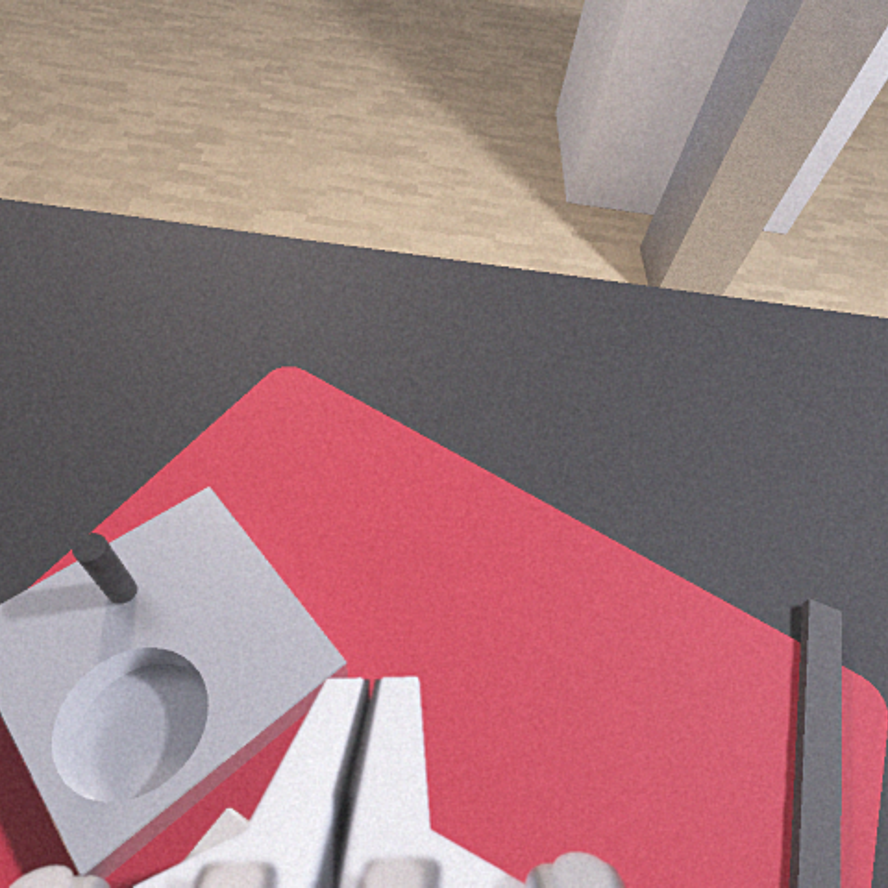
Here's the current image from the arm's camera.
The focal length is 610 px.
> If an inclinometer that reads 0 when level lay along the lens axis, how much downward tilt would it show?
53°
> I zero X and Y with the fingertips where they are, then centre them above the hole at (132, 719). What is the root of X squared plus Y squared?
2.9 inches
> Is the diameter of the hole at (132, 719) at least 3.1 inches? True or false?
false
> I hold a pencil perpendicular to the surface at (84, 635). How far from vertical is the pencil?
0°
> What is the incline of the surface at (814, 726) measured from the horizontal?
2°
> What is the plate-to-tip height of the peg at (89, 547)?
1.3 inches
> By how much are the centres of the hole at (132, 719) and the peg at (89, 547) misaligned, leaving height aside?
1.7 inches
